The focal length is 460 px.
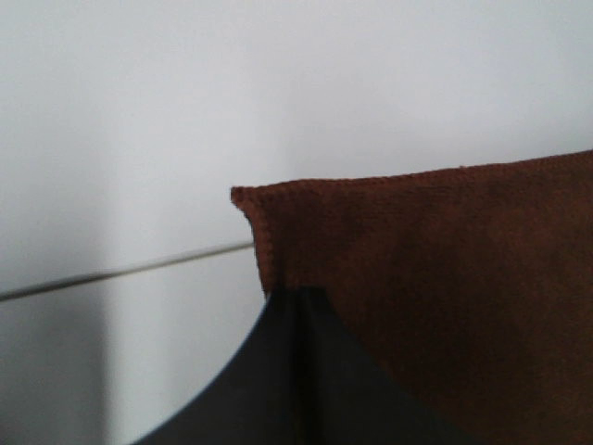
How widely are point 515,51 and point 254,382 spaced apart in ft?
0.866

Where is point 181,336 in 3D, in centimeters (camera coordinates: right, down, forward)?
(-5.3, 6.3, 21.6)

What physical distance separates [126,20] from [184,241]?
16.6 centimetres

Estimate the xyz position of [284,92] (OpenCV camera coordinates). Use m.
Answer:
(-0.006, -0.065, 0.272)

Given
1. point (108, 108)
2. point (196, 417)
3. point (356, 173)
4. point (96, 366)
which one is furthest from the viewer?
point (108, 108)

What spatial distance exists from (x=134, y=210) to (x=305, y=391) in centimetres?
17.4

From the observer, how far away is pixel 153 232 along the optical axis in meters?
0.240

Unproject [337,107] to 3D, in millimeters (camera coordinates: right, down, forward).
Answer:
(25, -55, 264)

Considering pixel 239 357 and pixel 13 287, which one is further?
pixel 13 287

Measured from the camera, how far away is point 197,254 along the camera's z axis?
234 mm

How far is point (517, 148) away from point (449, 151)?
3.4 cm

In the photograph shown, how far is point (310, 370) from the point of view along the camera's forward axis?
8.6 cm

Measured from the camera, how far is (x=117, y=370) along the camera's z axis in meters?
0.211

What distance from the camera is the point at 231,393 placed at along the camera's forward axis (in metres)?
0.072

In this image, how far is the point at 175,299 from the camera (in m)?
0.224

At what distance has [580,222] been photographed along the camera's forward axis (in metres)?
0.216

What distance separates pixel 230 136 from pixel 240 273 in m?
0.081

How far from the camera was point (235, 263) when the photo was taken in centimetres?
23.1

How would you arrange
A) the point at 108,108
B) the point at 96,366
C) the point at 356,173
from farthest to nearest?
the point at 108,108 > the point at 356,173 > the point at 96,366

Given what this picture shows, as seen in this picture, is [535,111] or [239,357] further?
[535,111]

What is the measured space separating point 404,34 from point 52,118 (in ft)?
0.719

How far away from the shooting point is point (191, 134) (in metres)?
0.264

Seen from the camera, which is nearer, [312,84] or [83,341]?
[83,341]
